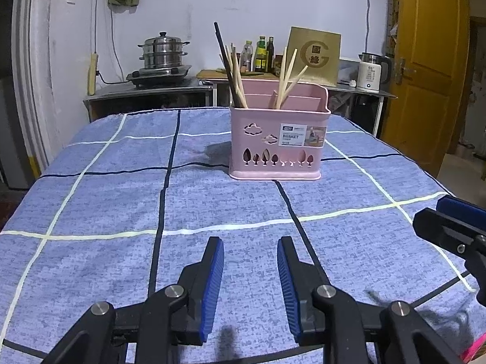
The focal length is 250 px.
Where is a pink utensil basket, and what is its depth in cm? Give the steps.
Position in the image: (276, 147)
Opposite edges: (231, 129), (326, 131)
Apparent size = √((326 − 231)² + (131 − 129)²) = 95 px
Physical size ≈ 13.9 cm
Distance from the camera = focal length × physical size / apparent size = 250 × 13.9 / 95 = 36.6 cm
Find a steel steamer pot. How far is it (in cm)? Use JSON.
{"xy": [164, 52], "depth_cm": 120.7}
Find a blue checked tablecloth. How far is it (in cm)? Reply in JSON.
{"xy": [215, 204], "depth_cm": 31.7}
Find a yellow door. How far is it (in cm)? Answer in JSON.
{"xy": [423, 75], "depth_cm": 133.2}
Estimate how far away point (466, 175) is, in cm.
207.3
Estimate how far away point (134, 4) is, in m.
1.24
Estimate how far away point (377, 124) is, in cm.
141.9
